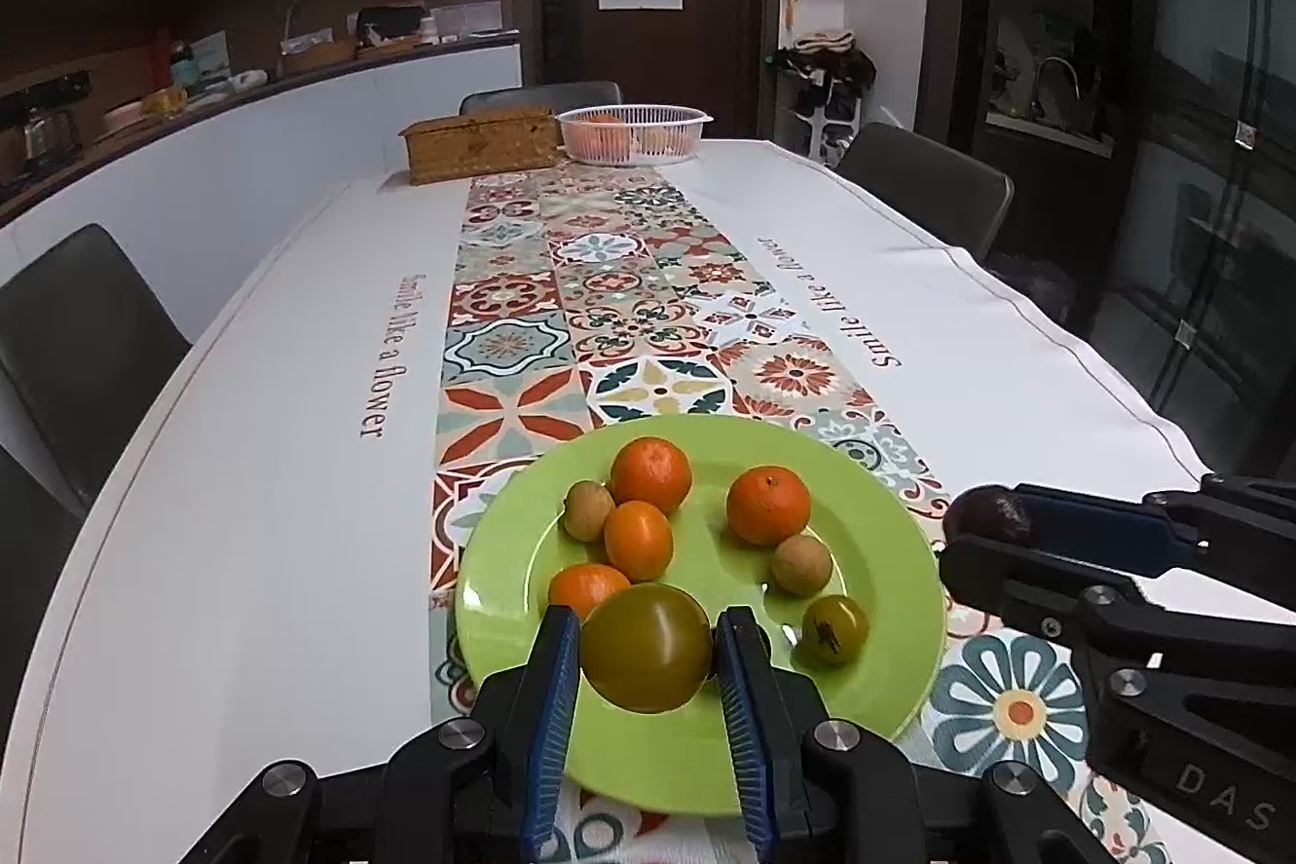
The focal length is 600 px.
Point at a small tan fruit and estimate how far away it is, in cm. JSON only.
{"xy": [802, 563], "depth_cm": 25.9}
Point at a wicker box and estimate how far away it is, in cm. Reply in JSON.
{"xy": [495, 140], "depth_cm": 86.6}
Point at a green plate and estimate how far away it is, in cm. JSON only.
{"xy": [667, 761], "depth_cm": 20.3}
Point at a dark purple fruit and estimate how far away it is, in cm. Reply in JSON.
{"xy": [986, 509], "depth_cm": 13.8}
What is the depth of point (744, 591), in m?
0.27
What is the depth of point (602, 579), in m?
0.25
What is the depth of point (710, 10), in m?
1.87
